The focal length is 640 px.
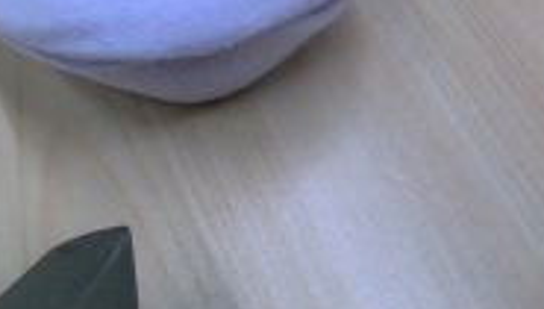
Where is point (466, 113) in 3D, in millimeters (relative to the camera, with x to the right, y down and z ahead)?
(39, -8, 127)

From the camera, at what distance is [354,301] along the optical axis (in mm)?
105

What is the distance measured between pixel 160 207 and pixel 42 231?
0.071 ft

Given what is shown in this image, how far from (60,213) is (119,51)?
0.104 feet

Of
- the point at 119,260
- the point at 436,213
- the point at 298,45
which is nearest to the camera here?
the point at 119,260

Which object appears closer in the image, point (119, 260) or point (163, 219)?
point (119, 260)

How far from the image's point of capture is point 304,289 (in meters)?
0.108

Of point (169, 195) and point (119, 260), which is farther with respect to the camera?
point (169, 195)

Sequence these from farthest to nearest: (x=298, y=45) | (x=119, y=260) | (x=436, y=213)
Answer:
(x=298, y=45) > (x=436, y=213) > (x=119, y=260)

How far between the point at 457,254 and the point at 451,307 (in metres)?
0.010

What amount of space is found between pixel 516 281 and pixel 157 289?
6.2 centimetres

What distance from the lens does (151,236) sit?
0.383 ft

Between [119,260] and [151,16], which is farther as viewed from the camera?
[151,16]

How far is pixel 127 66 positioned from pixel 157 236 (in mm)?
32

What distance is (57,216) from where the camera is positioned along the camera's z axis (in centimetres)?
12.1

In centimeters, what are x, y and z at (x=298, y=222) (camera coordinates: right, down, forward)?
(0.5, 1.2, 11.6)

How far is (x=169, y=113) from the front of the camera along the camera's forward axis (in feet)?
0.437

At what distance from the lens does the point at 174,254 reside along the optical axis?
0.114m

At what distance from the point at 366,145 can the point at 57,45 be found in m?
0.060

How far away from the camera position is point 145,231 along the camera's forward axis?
0.117 metres

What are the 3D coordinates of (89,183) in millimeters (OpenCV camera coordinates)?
(-34, 6, 125)

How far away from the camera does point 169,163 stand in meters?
0.126

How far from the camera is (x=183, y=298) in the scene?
109 mm
